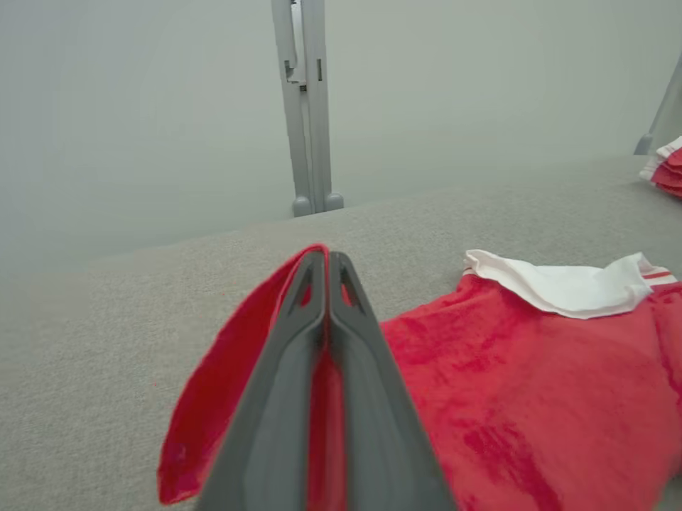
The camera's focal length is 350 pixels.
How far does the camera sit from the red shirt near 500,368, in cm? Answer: 23.2 cm.
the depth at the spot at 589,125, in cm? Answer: 86.3 cm.
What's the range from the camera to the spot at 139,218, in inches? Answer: 25.1 in.
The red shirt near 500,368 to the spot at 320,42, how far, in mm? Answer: 565 mm.
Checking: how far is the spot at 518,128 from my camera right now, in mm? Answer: 798 mm.
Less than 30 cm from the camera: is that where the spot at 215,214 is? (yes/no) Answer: No.
